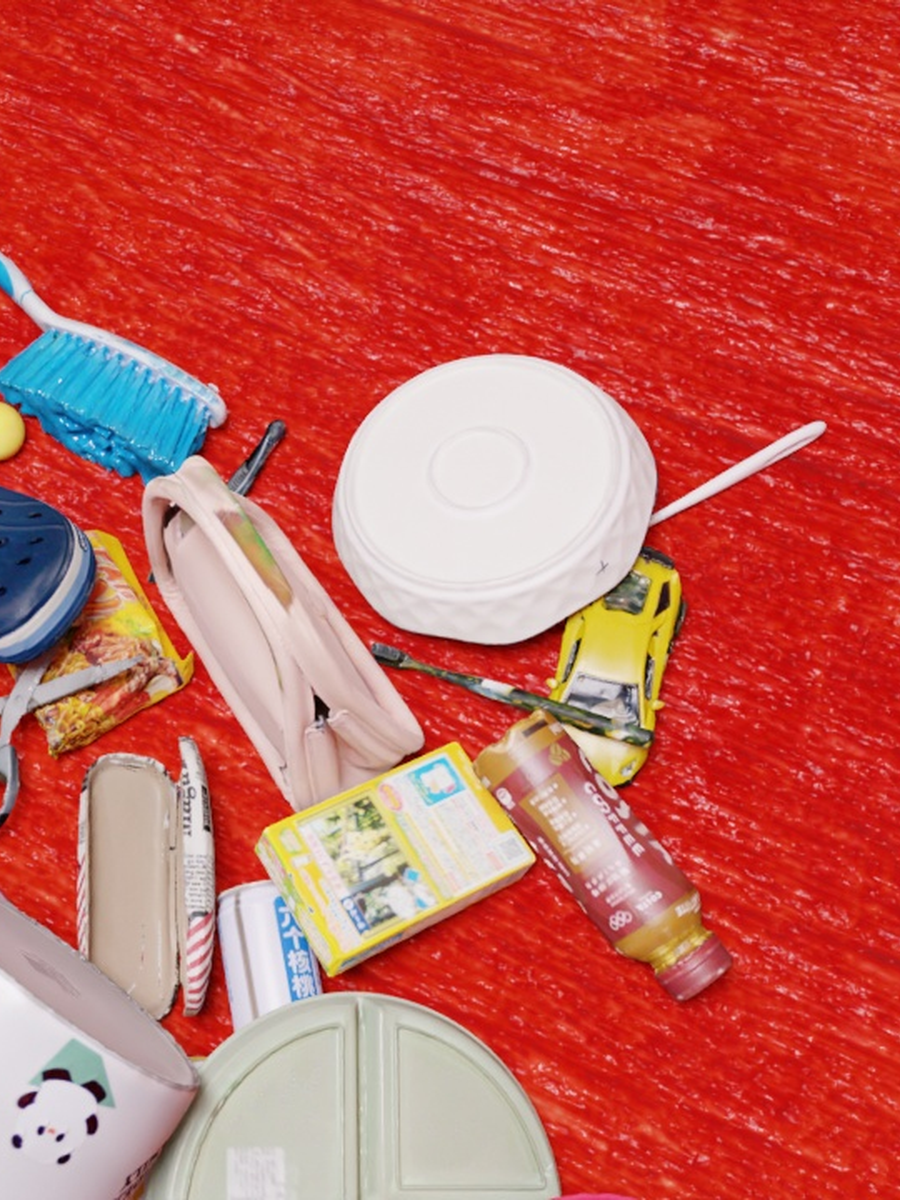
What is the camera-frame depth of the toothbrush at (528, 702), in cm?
91.5
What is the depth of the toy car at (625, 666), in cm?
92.6
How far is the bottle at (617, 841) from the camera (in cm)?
86.7
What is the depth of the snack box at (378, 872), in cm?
87.8
